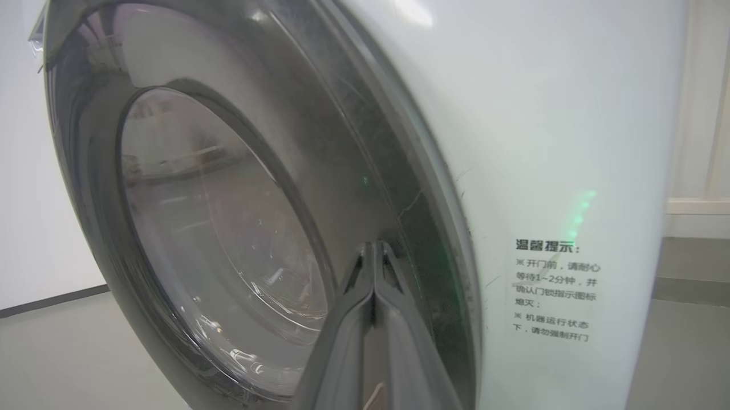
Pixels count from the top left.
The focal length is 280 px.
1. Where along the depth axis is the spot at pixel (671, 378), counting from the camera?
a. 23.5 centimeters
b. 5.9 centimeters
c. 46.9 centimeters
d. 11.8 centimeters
c
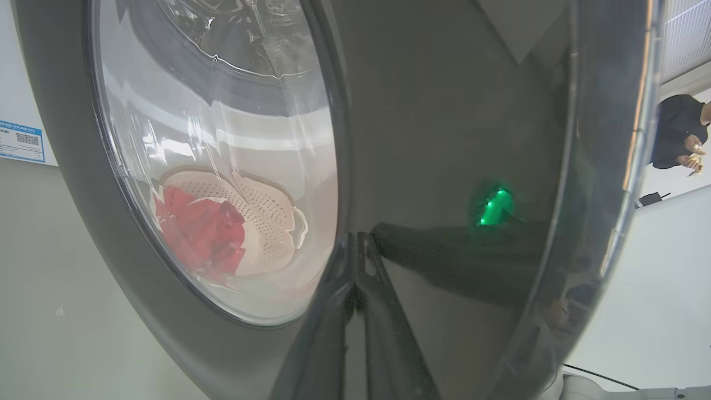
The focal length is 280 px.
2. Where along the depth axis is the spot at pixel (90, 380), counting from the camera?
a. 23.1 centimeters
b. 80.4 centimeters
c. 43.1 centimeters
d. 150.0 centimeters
c
